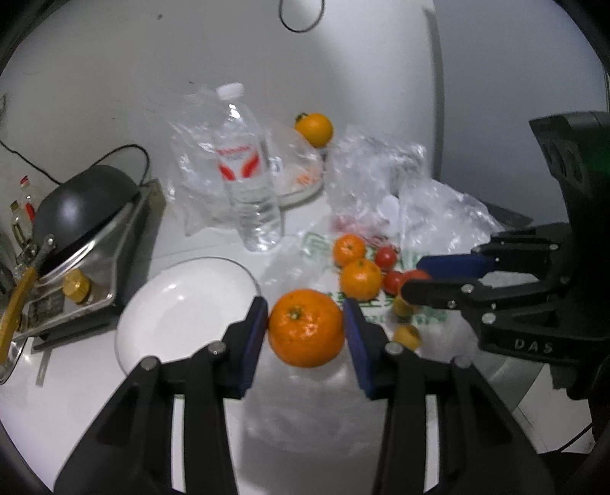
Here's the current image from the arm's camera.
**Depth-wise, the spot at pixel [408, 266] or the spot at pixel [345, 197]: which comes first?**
the spot at pixel [408, 266]

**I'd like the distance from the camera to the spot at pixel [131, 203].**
360 mm

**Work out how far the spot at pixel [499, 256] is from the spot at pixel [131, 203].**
536 mm

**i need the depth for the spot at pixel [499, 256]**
120 mm

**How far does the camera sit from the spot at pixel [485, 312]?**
84 mm

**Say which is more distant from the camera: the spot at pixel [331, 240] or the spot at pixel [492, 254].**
the spot at pixel [331, 240]

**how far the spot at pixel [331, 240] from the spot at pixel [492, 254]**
202 mm

